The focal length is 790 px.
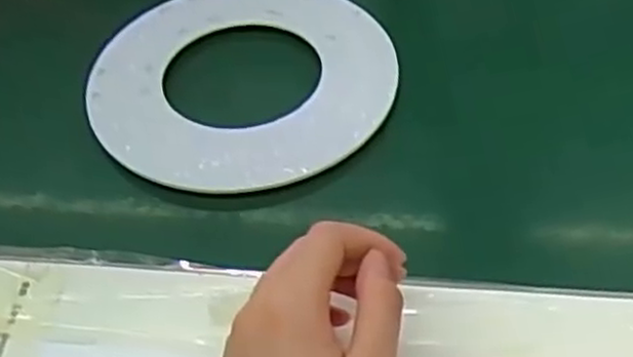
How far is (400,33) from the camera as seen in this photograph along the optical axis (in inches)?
22.08

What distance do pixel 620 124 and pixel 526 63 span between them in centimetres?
8.0

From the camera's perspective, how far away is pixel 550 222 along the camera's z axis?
57.5 centimetres

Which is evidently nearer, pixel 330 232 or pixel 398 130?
pixel 330 232

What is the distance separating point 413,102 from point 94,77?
0.721 feet

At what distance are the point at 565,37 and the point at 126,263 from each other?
1.157 ft

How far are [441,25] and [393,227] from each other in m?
0.148

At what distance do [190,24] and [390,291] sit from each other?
0.940ft

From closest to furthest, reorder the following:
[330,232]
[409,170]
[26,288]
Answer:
[330,232] < [26,288] < [409,170]

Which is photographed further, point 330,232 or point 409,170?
point 409,170

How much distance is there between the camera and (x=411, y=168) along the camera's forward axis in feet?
1.852

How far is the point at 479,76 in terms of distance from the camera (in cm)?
57.1

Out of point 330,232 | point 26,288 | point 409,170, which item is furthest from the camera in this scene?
point 409,170

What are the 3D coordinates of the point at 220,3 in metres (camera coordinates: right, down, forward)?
(-0.067, -0.121, 0.548)

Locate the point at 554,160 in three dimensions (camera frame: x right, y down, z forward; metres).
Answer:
(0.173, -0.013, 0.577)

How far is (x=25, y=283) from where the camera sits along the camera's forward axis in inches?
15.75

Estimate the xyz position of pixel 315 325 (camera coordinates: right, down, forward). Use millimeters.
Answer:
(0, 55, 295)

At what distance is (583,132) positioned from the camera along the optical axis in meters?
0.575

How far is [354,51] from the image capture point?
0.511m

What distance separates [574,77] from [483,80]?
65 millimetres

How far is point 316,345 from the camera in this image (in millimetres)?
292

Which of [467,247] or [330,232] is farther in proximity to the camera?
[467,247]

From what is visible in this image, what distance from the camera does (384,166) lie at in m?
0.559
